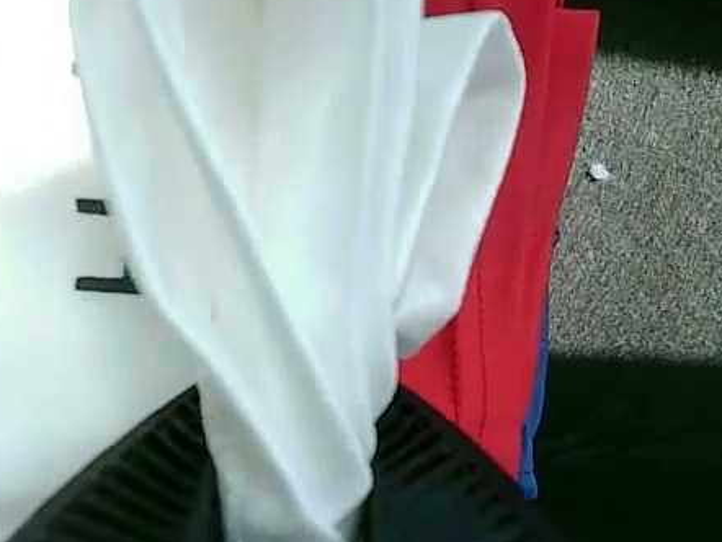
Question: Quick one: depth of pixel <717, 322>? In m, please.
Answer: 0.278 meters.

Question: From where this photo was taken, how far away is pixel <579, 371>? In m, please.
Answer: 0.261 meters.

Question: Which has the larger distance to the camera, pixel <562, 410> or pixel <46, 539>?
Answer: Pixel <562, 410>.

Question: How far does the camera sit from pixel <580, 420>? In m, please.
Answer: 0.263 meters.

